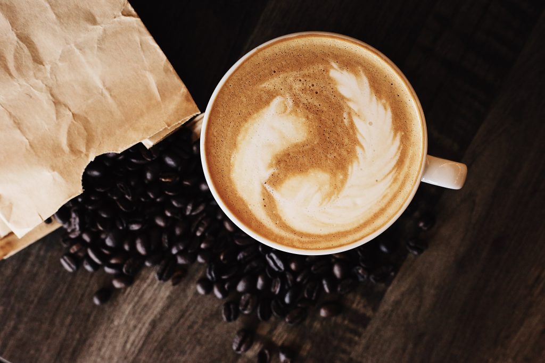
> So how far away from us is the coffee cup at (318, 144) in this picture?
About 0.242 meters.
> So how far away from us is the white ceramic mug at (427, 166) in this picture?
About 0.241 meters.
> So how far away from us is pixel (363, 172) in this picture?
About 0.242 meters.
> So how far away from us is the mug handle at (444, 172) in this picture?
About 0.239 meters.
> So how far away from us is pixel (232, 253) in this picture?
About 0.295 meters.
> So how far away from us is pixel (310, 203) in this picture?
About 0.244 meters.
